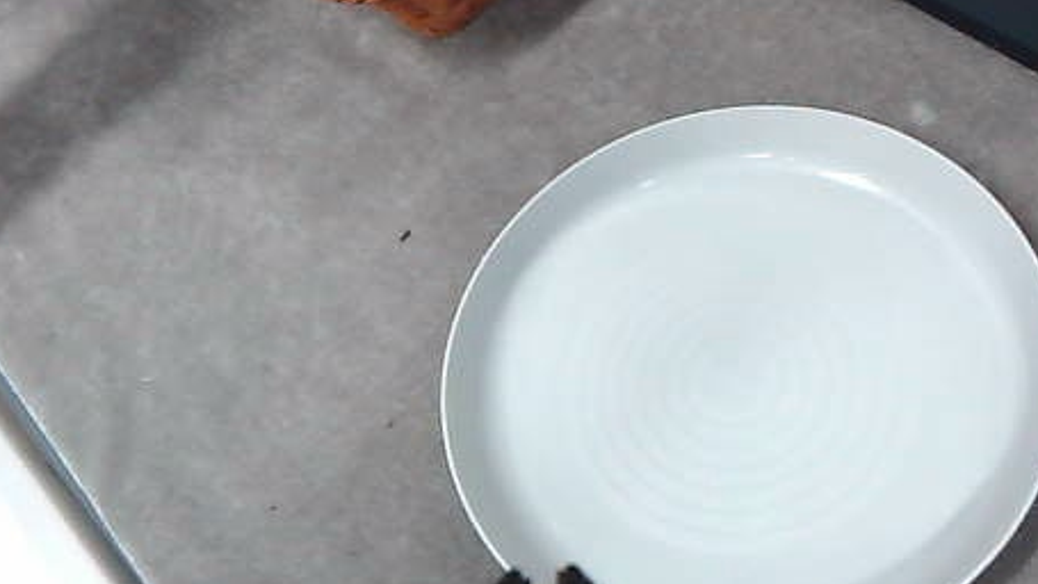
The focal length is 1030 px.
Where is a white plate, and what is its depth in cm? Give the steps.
Location: (751, 391)
Opposite edges: (485, 260), (1027, 506)
Size in the image = sqrt((1027 - 485)^2 + (506 - 260)^2) = 595 px
True size: about 18.4 cm
Distance = focal length * true size / size in the image = 1030 * 18.4 / 595 = 31.9 cm
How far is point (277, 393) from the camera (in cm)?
38.0
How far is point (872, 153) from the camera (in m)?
0.335
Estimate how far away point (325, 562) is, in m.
0.346
